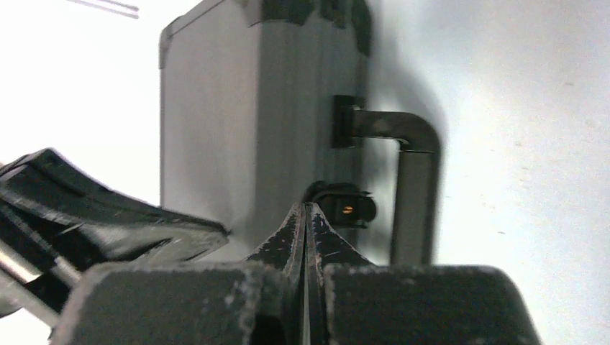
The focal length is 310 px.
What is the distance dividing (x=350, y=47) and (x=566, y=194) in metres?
0.15

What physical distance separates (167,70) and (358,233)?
23.8 centimetres

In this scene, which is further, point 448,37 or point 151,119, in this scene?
point 151,119

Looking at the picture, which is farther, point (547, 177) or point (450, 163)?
point (450, 163)

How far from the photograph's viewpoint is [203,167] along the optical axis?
246 mm

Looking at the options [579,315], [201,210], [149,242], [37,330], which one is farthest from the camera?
[37,330]

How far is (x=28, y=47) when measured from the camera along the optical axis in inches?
25.53

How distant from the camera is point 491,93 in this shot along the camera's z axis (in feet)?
0.59

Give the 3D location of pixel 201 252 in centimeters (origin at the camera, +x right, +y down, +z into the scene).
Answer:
(-7.2, 5.4, 21.0)

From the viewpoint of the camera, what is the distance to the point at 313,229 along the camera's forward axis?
105 mm

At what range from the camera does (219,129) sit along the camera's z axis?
0.22 meters

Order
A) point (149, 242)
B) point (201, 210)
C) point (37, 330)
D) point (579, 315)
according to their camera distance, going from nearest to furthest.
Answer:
point (579, 315), point (149, 242), point (201, 210), point (37, 330)

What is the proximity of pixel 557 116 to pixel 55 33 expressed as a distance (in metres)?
0.91

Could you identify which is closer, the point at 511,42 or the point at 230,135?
the point at 511,42

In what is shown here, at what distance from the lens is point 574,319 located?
15.4 cm

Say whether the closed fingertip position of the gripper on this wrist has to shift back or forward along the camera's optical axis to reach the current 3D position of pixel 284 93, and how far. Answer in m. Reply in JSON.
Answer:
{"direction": "forward", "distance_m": 0.034}

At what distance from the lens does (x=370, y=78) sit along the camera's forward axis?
24.4cm

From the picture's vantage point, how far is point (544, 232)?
0.16 m

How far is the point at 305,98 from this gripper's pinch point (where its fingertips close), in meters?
0.08

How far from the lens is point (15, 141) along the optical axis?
0.63 meters

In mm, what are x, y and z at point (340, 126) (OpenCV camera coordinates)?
(22, -32, 209)

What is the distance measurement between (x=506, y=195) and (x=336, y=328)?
7.13 inches

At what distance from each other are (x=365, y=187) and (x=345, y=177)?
0.03 meters

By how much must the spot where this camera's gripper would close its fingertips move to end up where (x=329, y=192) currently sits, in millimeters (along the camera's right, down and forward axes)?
(16, -5, 60)

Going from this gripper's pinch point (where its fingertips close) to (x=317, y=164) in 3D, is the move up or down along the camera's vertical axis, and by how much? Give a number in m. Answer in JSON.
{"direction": "up", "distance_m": 0.024}

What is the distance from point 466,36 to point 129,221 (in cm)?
23.4

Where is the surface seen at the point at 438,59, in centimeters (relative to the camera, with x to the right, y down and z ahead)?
(8.6, -7.6, 20.3)
